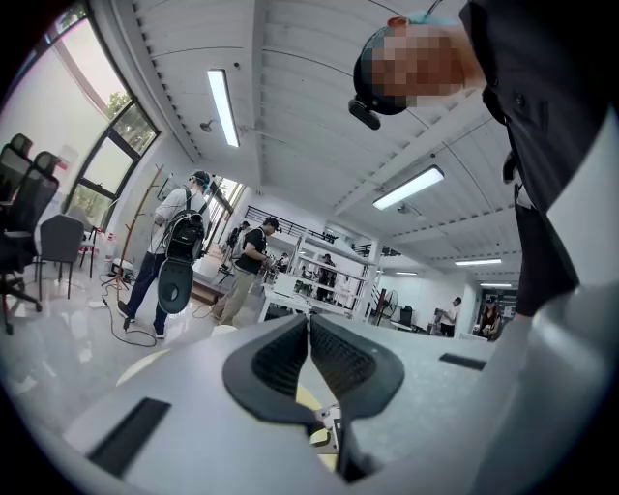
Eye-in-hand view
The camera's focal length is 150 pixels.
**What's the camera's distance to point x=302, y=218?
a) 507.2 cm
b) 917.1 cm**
a)

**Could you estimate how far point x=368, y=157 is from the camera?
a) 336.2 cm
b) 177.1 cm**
b)

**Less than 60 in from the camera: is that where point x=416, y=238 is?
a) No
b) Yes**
a)

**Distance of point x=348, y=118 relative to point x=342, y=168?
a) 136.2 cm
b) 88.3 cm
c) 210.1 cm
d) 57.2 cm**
b)

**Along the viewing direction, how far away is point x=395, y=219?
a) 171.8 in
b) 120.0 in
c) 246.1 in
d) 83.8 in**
b)

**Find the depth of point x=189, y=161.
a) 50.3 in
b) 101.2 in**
b)

